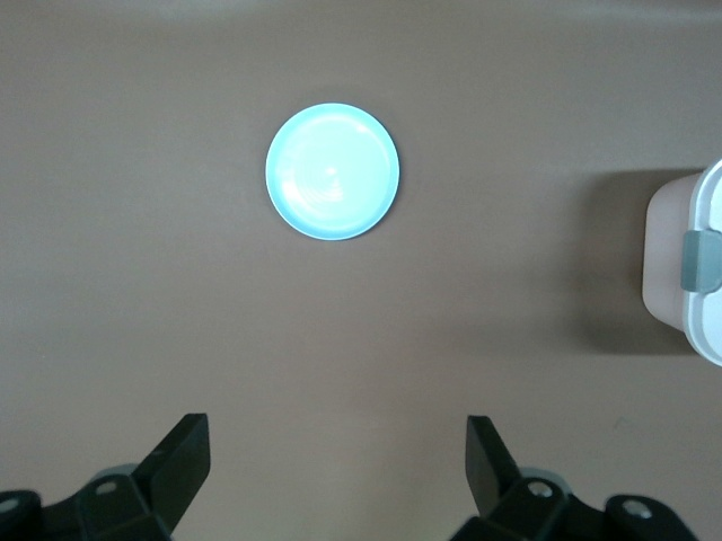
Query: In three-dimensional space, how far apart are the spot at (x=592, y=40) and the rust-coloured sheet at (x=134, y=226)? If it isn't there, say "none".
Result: none
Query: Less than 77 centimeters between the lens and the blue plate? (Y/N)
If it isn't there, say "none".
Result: Y
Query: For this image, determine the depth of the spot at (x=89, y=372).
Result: Roughly 67.9 centimeters
